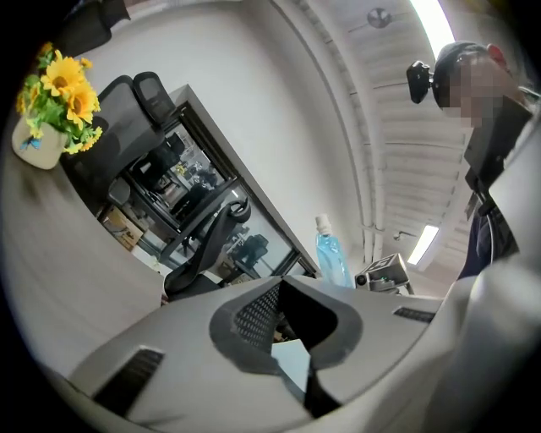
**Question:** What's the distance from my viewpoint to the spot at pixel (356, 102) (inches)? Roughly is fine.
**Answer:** Roughly 48in from the viewpoint.

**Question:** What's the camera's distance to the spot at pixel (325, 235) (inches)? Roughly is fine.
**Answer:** I'd say 5in.

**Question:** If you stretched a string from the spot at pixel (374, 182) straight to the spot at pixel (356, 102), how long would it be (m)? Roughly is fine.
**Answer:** They're about 1.10m apart.

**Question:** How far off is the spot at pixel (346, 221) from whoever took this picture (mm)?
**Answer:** 2570mm or so.

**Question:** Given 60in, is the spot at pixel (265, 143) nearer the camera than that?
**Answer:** yes

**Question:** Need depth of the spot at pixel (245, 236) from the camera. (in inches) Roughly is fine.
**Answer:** I'd estimate 64in.

